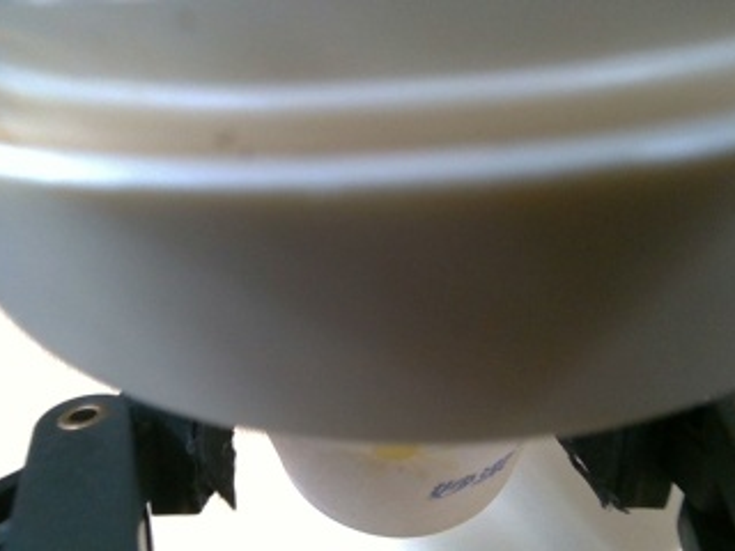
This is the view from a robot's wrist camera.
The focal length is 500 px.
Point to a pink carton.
No pink carton visible
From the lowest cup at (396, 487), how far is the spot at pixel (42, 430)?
5.2 centimetres
